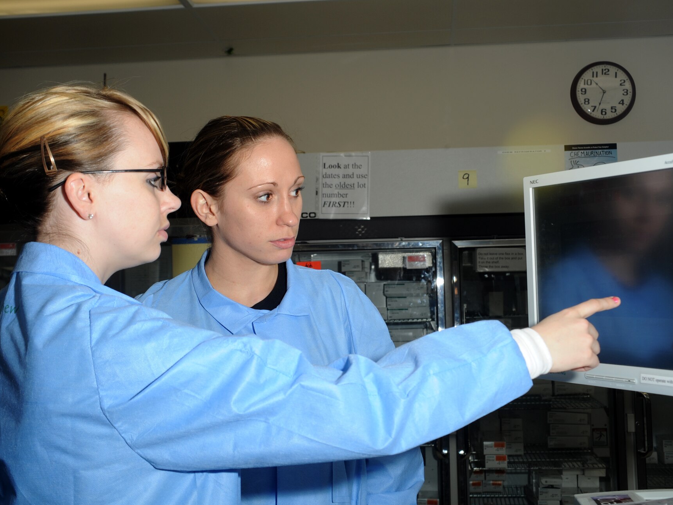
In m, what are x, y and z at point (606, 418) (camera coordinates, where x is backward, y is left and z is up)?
(-3.15, -1.59, -0.98)

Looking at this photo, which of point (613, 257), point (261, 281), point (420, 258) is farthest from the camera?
point (420, 258)

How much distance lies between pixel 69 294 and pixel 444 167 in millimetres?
2644

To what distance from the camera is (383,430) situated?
2.45 feet

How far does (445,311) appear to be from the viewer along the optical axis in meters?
3.04

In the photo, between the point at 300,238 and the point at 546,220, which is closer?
the point at 546,220

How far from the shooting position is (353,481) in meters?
1.34

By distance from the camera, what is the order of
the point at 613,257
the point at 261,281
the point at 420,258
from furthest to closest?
the point at 420,258 → the point at 261,281 → the point at 613,257

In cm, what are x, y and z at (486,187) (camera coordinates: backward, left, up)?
(-317, -89, 39)

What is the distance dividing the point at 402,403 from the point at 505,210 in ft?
8.66

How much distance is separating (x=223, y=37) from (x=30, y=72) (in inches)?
58.7

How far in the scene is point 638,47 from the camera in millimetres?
3371

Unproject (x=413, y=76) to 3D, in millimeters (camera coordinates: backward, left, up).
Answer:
(-3494, -501, 1144)

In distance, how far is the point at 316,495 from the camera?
4.26 ft

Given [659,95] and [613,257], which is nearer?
[613,257]

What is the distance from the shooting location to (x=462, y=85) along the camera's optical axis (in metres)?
3.45

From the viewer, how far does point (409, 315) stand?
10.6 ft

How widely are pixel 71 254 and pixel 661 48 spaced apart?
374 centimetres

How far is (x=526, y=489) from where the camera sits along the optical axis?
10.7ft

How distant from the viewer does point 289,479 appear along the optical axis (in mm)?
1279

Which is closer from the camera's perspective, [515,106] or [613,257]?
[613,257]

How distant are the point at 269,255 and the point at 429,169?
1.97 m

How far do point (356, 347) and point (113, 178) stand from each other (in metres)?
0.81
